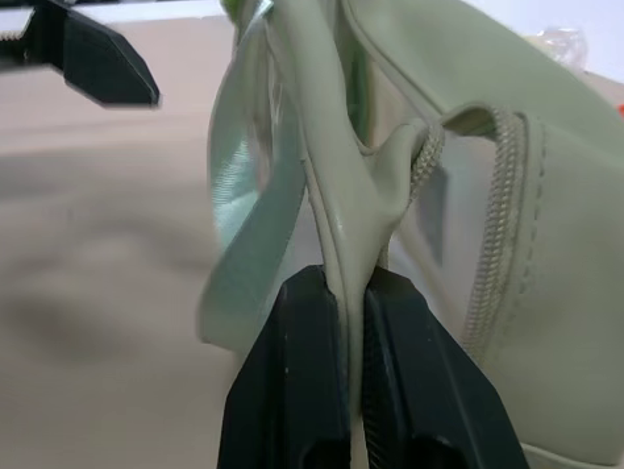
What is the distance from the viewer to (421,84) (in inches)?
4.82

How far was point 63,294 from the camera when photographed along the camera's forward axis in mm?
250

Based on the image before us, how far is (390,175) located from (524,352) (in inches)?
1.64

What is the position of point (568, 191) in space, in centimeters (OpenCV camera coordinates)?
(4.7, -0.8, 9.6)

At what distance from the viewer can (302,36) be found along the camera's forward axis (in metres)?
0.11

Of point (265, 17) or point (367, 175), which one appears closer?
point (367, 175)

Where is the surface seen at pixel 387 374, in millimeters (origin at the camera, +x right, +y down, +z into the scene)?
(10, 18, 67)

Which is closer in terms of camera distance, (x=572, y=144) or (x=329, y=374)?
(x=329, y=374)

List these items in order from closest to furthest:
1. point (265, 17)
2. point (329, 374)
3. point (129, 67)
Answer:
1. point (329, 374)
2. point (265, 17)
3. point (129, 67)

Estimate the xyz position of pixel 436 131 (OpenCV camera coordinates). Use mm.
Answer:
(24, -20, 102)

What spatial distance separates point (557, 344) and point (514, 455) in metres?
0.04

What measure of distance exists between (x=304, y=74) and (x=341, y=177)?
0.03 metres

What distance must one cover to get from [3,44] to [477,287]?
20.9 centimetres

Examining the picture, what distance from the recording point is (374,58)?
5.29 inches

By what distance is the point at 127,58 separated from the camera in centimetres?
19.1

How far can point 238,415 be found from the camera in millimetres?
64

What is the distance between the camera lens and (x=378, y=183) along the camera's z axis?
94 millimetres

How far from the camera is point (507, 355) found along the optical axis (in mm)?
99

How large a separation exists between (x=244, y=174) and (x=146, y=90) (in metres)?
0.05

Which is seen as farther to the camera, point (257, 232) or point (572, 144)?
point (257, 232)

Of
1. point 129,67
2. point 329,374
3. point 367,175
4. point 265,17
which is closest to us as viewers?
point 329,374

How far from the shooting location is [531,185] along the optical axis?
0.10 m

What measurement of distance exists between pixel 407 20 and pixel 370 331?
97 mm
